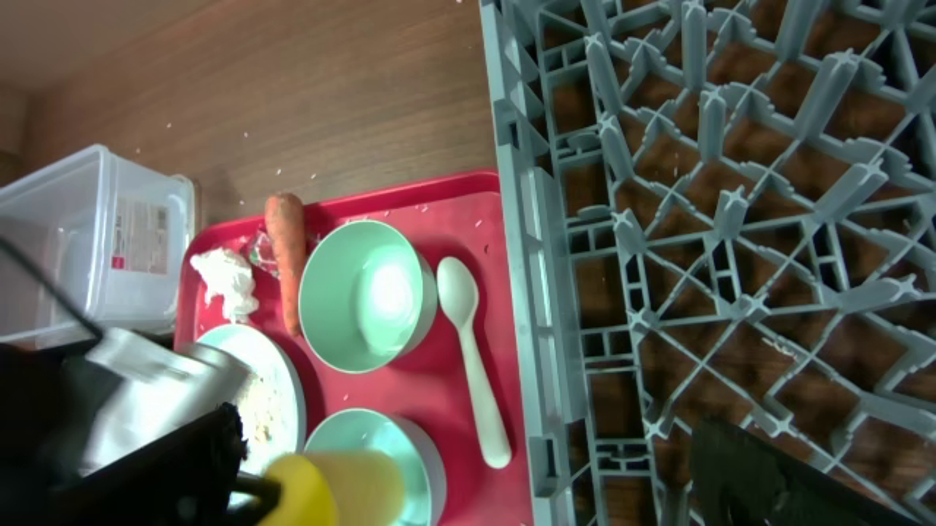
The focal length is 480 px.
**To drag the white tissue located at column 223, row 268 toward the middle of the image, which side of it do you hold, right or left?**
right

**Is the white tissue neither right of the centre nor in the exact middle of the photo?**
yes

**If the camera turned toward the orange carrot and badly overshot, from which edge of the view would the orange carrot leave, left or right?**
right

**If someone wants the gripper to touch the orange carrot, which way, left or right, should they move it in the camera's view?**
left

